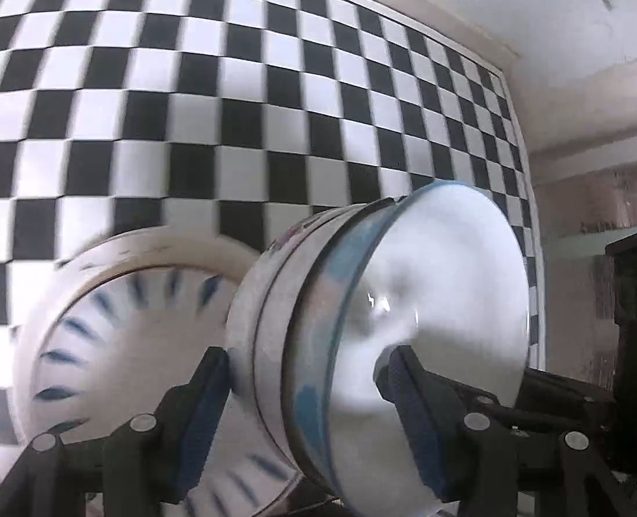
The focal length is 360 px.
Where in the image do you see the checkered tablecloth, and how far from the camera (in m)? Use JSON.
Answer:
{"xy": [133, 97], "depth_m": 0.226}

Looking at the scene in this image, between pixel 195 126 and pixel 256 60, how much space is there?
91 millimetres

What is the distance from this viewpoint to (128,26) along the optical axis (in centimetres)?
22.4

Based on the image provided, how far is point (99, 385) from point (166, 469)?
0.539 feet

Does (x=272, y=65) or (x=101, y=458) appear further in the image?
(x=272, y=65)

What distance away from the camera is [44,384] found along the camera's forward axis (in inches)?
6.55

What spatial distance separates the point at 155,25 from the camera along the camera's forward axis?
0.236m

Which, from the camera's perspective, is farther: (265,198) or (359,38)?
(359,38)

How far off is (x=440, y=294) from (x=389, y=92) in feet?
0.935

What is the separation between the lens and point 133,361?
201mm

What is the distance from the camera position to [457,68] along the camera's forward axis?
17.27 inches

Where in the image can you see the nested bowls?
[382,347]

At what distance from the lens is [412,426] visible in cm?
9.1

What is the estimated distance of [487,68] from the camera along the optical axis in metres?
0.488

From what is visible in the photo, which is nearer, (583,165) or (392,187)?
(392,187)

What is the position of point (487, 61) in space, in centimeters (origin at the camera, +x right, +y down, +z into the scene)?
(29.0, -33.4, 49.7)

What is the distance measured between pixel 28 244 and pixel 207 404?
192 millimetres

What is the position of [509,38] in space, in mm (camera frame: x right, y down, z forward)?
(332, -377, 468)

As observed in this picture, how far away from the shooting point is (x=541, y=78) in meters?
0.484
